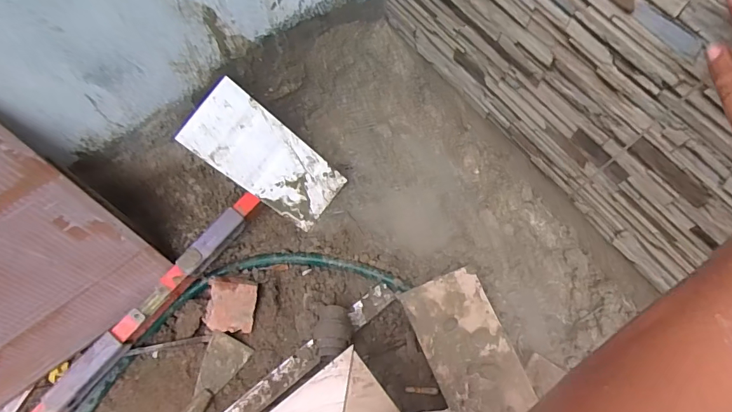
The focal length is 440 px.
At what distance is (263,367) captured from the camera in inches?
26.57

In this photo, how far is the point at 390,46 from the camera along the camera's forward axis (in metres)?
0.732

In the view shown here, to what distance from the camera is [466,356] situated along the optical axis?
635mm

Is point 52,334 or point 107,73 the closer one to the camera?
point 107,73

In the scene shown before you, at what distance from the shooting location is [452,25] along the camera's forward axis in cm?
57.9

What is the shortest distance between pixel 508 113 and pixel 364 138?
260mm

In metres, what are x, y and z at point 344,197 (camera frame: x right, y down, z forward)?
(-0.037, -0.014, 0.736)

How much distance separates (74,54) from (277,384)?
0.490 meters

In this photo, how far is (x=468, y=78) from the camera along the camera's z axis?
0.623 m

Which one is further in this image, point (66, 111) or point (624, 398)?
point (66, 111)

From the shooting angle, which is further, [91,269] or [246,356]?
[246,356]

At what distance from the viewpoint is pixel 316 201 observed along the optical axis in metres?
0.717

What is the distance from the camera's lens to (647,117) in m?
0.418

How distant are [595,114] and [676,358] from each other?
0.317m

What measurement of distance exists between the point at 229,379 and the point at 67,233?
301 mm

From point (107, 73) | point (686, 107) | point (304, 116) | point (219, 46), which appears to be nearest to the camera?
point (686, 107)

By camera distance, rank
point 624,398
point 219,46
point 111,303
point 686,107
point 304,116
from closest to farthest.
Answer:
1. point 624,398
2. point 686,107
3. point 219,46
4. point 111,303
5. point 304,116

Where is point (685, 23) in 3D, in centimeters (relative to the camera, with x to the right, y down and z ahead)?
(24.6, -14.0, 33.9)

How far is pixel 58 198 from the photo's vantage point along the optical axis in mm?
505

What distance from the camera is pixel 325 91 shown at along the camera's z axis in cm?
75.5

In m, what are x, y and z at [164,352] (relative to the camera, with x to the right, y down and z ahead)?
(-0.307, 0.223, 0.670)

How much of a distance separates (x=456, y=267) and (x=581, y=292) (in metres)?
0.186

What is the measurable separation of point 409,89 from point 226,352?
0.515 meters
